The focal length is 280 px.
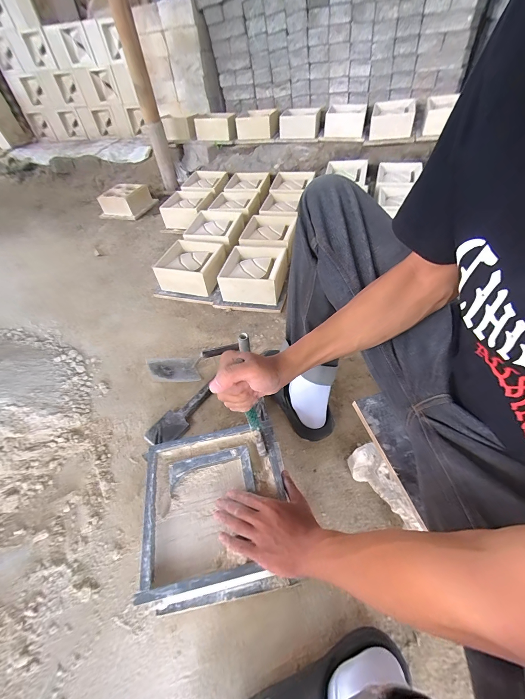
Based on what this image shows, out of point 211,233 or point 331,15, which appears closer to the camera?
point 211,233

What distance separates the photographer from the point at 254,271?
982mm

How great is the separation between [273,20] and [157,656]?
2.686 metres

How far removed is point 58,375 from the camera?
83.2cm

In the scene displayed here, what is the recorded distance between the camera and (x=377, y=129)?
1546 mm

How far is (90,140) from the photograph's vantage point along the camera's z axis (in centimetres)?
211.4

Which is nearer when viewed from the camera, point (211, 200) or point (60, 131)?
point (211, 200)

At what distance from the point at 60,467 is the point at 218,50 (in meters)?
2.412

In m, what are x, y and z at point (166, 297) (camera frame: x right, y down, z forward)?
(-0.368, -0.198, 1.072)

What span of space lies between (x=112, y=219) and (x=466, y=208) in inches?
68.12

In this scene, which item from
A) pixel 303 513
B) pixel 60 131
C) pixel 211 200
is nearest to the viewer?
pixel 303 513

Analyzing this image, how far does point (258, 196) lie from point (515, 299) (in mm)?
1408

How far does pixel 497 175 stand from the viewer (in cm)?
21.3

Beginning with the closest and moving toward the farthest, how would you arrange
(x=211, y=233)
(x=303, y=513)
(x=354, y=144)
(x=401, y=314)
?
(x=401, y=314), (x=303, y=513), (x=211, y=233), (x=354, y=144)

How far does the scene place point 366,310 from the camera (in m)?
0.374

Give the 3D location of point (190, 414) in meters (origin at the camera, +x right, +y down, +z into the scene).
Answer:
(-0.184, 0.168, 0.718)

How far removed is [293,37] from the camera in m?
1.625

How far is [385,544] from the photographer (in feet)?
0.780

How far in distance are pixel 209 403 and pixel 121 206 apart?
135.2 cm

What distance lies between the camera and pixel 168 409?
740 millimetres

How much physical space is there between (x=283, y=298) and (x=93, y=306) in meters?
0.716

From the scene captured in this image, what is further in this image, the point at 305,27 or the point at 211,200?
the point at 305,27

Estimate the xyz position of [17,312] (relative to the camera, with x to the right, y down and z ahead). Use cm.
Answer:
(-89.7, -13.5, 102.5)
